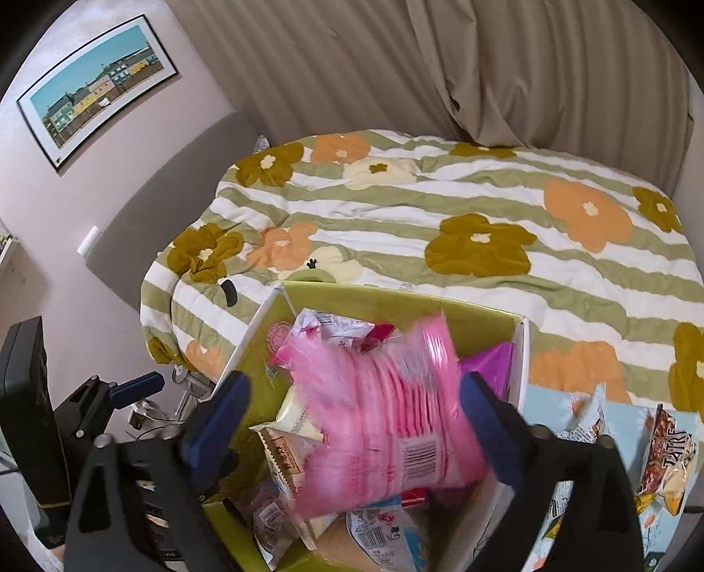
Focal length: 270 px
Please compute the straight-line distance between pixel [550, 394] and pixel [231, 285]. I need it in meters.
0.804 m.

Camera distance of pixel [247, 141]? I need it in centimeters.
110.5 cm.

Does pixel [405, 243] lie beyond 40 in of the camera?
No.

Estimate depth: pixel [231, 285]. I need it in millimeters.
759 mm.

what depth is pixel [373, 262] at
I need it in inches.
25.8 in.

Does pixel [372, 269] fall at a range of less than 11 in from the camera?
No.

